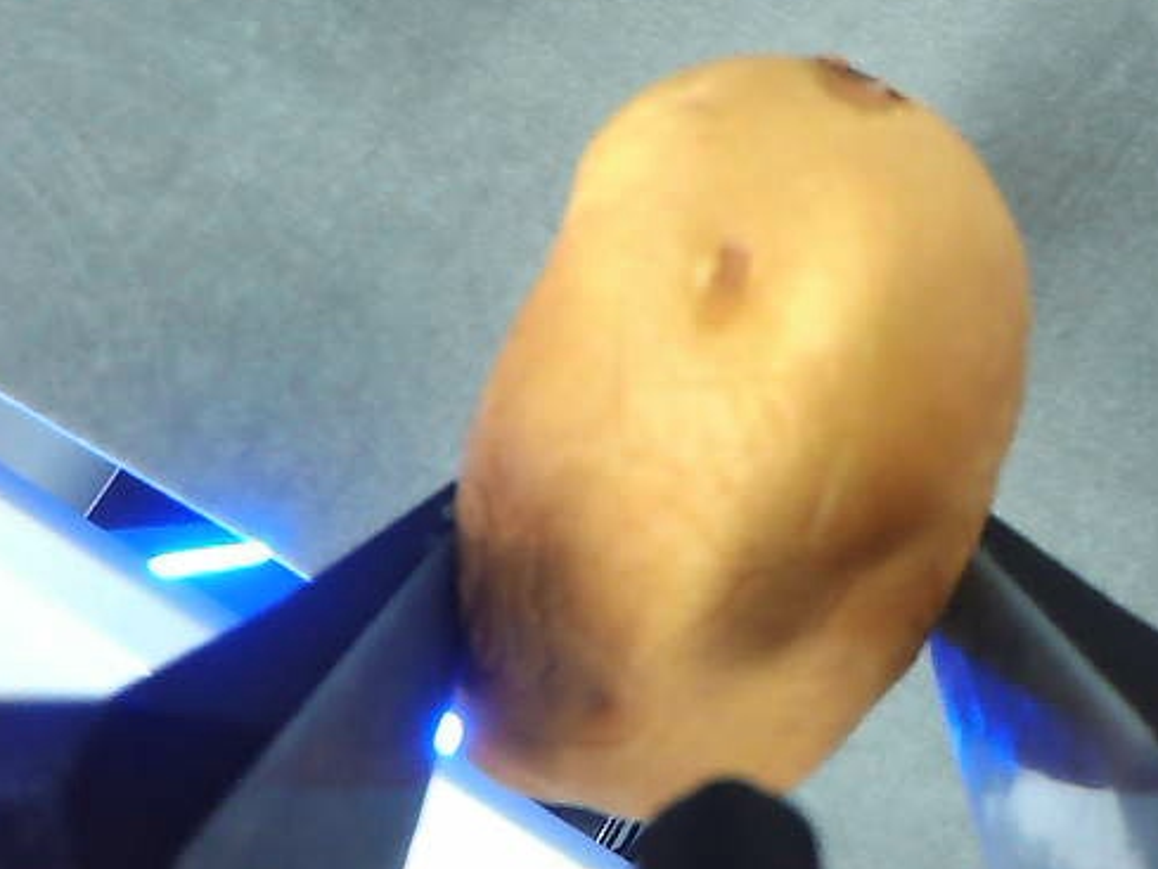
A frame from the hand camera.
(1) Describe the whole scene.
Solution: A smooth, yellowish-brown potato with a few dark marks sits between two dark gripper fingers. Behind it is a plain grey surface, with bright white areas and glowing blue light toward the bottom of the view. The image is somewhat blurry.
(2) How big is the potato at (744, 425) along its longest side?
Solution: about 7.4 centimetres
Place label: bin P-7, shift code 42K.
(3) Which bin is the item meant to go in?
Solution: Bin P-7
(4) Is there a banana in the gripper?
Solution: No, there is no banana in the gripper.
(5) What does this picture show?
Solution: It shows a close-up of a yellowish-brown potato between the dark fingers of a gripper, above a grey surface.
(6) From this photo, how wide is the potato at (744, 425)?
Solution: about 4.9 centimetres
